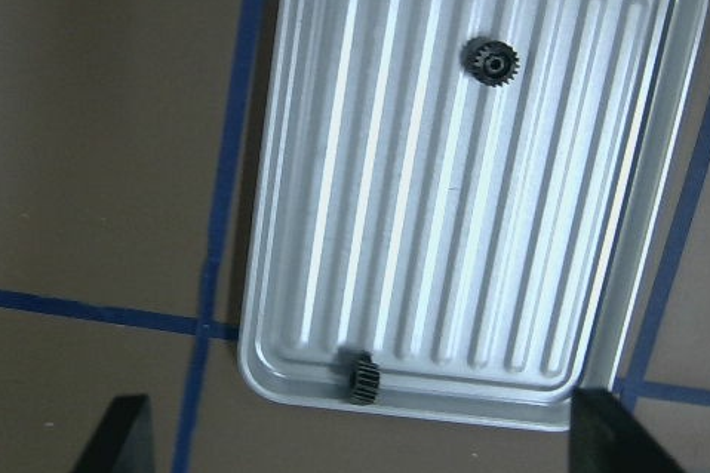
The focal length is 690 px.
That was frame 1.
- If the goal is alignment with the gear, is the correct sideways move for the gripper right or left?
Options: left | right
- right
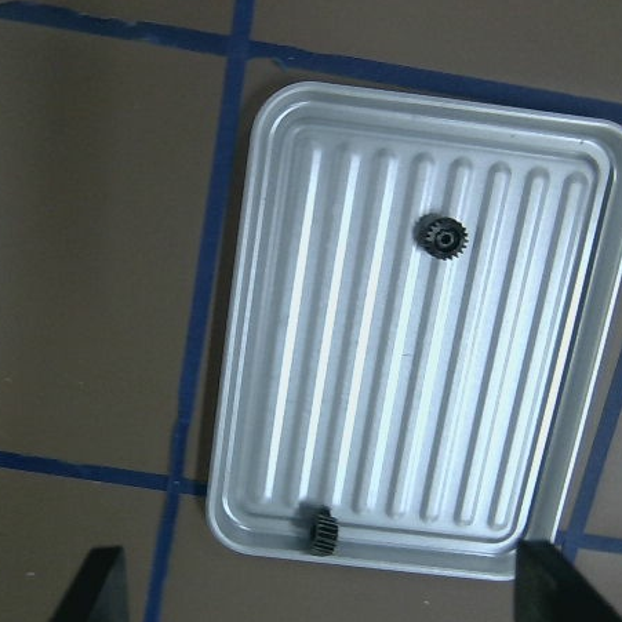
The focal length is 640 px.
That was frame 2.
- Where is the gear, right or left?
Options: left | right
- right
